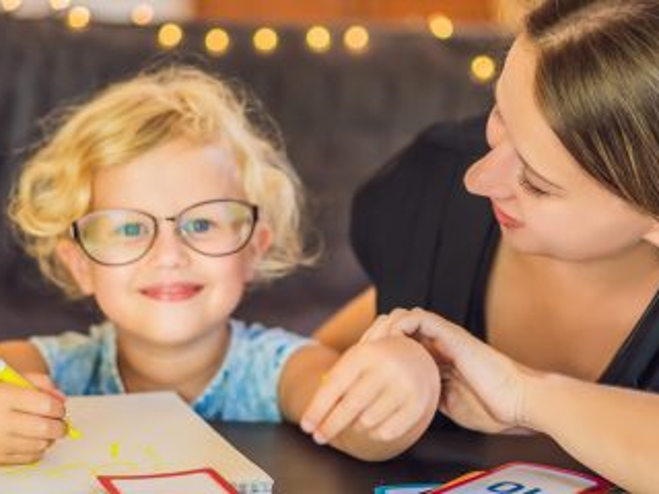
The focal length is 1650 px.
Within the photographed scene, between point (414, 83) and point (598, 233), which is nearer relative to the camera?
point (598, 233)

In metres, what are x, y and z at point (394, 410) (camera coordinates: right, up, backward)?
(0.05, -0.12, -1.24)

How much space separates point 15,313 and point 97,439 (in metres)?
1.14

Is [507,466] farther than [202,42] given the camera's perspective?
No

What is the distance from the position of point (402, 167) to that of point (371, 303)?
0.16 meters

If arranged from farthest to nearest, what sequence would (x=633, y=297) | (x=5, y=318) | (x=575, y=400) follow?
(x=5, y=318) > (x=633, y=297) > (x=575, y=400)

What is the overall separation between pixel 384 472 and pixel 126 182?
450 mm

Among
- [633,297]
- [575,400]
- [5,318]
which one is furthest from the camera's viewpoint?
[5,318]

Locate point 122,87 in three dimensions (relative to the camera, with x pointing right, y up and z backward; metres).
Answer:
(-0.22, 0.17, -1.76)

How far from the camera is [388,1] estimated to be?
511 centimetres

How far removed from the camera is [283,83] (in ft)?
8.06

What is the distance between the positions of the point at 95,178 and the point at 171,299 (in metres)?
0.15

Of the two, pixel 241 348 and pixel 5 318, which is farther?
pixel 5 318

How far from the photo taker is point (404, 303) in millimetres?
1702

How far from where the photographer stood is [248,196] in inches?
65.1

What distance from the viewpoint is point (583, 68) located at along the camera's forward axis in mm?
1304

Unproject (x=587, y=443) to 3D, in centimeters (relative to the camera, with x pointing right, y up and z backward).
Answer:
(19, -14, -121)

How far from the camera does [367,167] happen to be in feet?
8.23

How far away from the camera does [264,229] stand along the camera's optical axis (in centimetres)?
167

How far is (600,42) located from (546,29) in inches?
2.3

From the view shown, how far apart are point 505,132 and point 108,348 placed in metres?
0.52

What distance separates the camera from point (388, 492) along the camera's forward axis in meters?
1.18

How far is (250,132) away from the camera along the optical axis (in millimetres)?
1755
